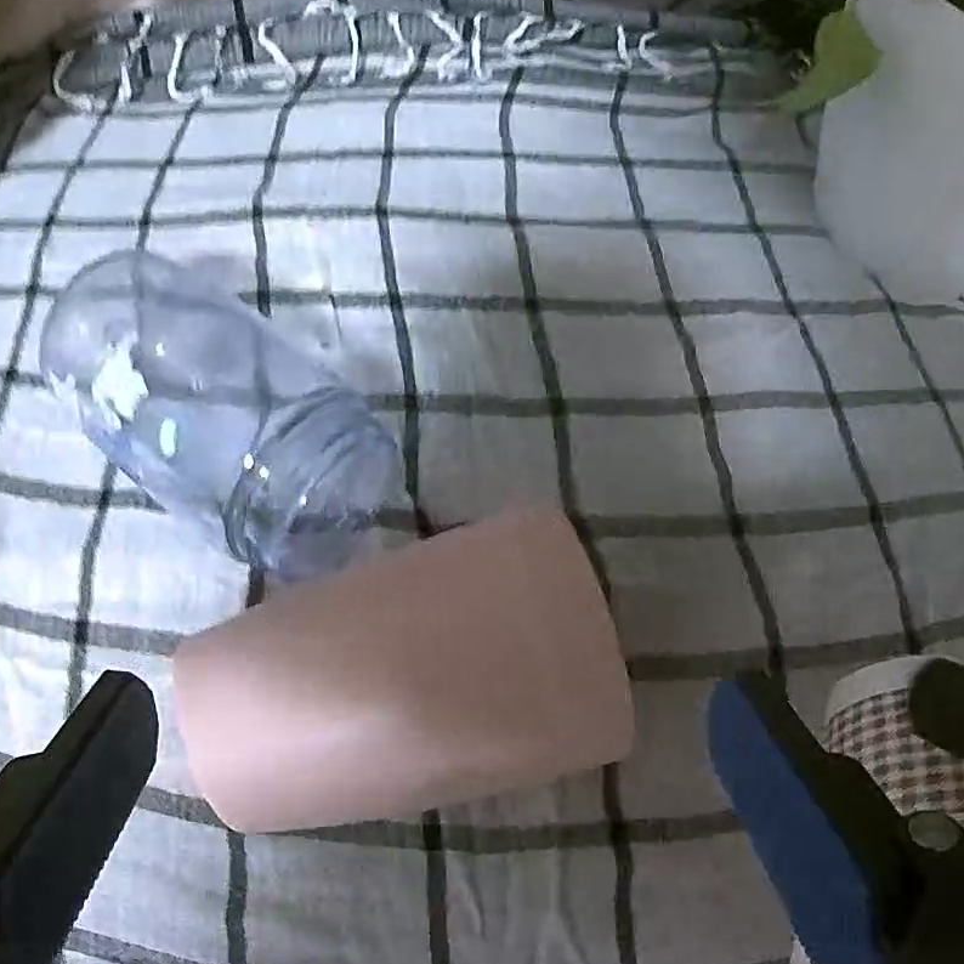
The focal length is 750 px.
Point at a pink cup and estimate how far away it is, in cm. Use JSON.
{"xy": [457, 668], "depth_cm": 16.5}
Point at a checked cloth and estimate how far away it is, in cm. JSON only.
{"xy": [545, 230], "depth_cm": 33.0}
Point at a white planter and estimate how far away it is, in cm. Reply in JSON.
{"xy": [950, 153], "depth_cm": 24.0}
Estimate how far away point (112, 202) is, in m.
0.351
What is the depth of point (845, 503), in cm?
25.7
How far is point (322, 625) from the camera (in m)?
0.175
